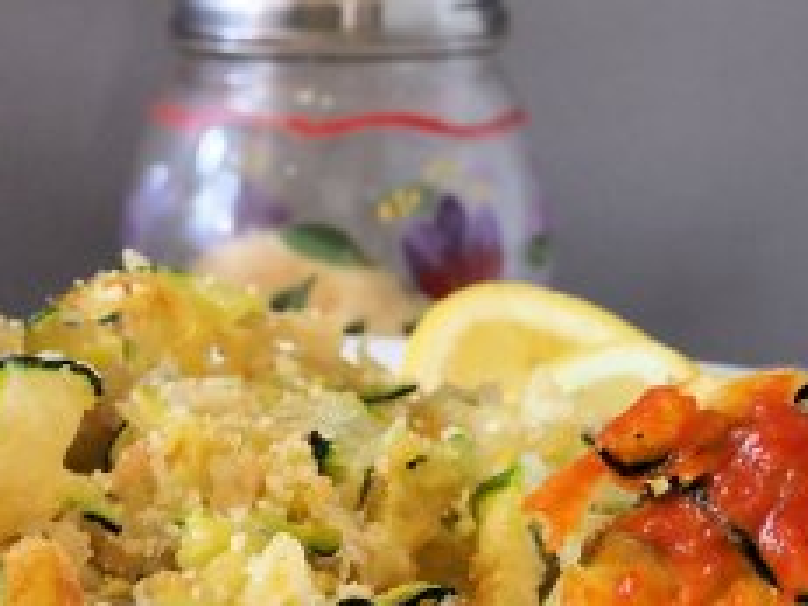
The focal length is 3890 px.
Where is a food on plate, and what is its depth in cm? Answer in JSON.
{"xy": [243, 506], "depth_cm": 52.4}
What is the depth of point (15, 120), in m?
0.849
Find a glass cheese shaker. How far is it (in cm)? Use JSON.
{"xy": [341, 120], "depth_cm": 76.1}
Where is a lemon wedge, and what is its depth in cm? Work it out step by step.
Location: (540, 348)
Edge pixels: (414, 331), (697, 373)
Size in pixels = √((697 - 414)² + (373 - 331)²) = 286 px
Physical size ≈ 4.6 cm
Distance = focal length × physical size / size in pixels = 3890 × 4.6 / 286 = 62.6 cm
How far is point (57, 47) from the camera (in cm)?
85.0
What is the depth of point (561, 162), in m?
0.862
